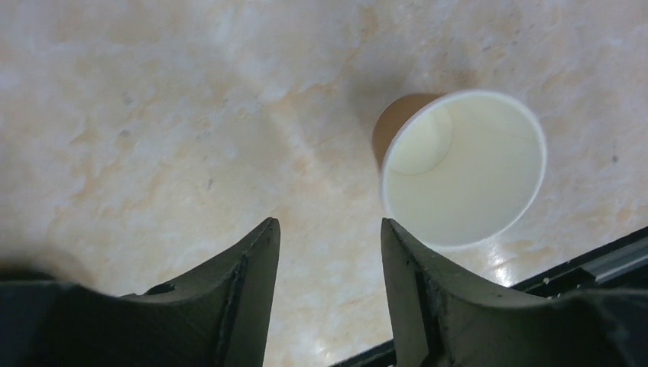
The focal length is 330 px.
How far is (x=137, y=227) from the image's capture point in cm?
26.7

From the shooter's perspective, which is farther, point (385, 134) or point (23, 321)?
point (385, 134)

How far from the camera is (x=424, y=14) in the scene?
22.4 cm

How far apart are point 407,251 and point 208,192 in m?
0.199

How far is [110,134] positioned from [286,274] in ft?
0.585

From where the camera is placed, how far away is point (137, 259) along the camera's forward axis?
27.9cm

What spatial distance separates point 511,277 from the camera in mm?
317

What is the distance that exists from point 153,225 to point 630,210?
16.50 inches

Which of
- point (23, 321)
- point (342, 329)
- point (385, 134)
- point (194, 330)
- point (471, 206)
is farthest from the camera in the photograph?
point (342, 329)

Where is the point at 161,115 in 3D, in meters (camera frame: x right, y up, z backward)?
(-0.121, 0.049, -0.236)

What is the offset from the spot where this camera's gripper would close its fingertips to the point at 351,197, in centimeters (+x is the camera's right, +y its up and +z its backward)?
(1.8, 0.8, -12.2)

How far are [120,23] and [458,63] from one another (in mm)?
231

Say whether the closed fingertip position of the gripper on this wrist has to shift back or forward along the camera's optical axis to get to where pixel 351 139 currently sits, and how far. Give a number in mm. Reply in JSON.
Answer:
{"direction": "forward", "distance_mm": 104}

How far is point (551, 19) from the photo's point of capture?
23.1 centimetres

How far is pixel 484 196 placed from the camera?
20.2 centimetres

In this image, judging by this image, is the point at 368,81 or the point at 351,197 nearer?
the point at 368,81

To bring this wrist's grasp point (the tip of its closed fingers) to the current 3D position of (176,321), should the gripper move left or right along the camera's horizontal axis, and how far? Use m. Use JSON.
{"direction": "left", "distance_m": 0.023}

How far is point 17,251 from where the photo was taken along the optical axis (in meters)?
0.267

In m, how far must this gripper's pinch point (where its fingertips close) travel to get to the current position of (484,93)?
0.096

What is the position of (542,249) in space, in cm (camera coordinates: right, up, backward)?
(20.0, -6.2, -30.7)

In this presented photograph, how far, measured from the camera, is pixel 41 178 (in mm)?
246

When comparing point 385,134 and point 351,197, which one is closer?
point 385,134

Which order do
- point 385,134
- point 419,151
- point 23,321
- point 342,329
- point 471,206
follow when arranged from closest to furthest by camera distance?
point 23,321, point 471,206, point 385,134, point 419,151, point 342,329

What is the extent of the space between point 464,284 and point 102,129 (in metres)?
0.260

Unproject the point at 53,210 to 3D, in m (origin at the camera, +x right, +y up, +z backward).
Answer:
(-0.217, -0.021, -0.257)

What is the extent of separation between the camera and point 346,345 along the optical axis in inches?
13.19
